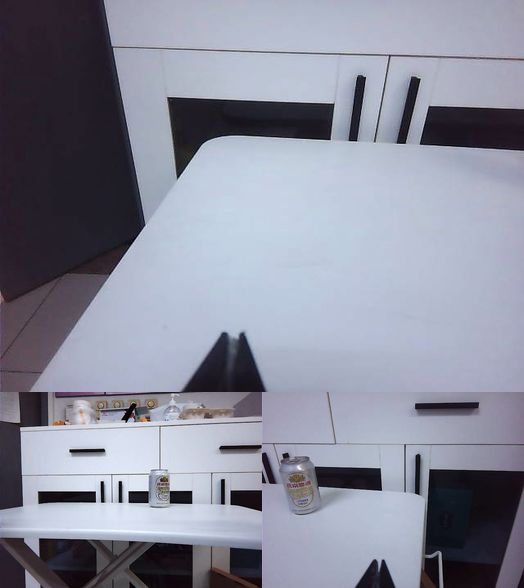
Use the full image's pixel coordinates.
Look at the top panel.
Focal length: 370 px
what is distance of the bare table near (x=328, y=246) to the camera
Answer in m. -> 0.329 metres
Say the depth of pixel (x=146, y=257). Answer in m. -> 0.313 metres
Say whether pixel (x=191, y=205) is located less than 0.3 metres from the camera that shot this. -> no
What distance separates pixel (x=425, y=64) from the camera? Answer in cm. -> 53.4 centimetres
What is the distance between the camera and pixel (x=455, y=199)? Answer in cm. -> 40.5 centimetres
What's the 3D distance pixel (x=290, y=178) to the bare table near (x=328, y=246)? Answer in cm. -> 13.5 centimetres
